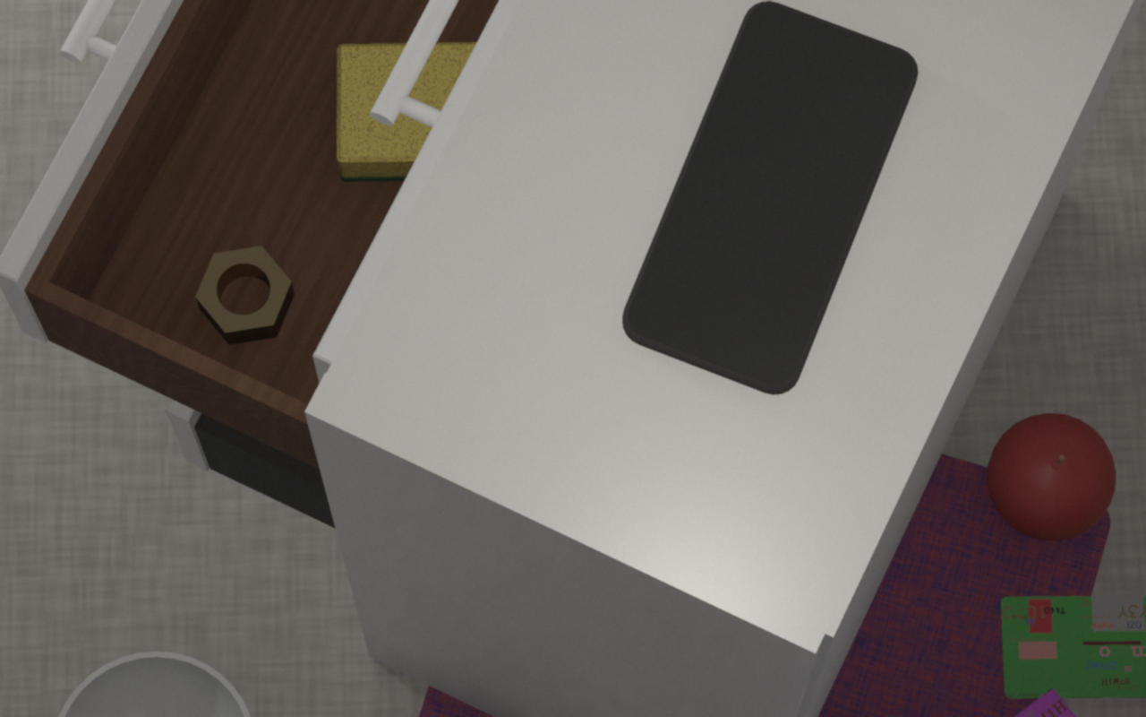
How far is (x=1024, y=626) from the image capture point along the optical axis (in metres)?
1.888

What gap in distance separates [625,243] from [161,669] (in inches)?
20.82

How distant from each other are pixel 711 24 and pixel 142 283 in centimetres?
34.7

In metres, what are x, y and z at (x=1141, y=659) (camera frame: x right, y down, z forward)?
(0.297, 0.157, 1.883)

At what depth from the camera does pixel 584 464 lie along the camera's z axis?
1409mm

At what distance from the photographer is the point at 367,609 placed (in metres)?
1.755

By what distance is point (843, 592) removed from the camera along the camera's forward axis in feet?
4.577

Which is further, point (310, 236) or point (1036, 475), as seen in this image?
point (1036, 475)

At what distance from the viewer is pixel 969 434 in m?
1.919

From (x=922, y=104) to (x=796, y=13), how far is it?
0.062 meters

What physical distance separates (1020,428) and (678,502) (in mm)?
500

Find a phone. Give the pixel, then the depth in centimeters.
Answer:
(770,197), 143.1 centimeters

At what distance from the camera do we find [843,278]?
1.430 meters

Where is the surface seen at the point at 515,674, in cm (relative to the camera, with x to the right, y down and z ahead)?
(-2.8, 15.2, 173.2)

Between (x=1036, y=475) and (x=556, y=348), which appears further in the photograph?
(x=1036, y=475)

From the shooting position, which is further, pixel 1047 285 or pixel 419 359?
pixel 1047 285

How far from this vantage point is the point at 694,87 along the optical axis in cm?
145.2

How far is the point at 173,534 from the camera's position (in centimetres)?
190.2
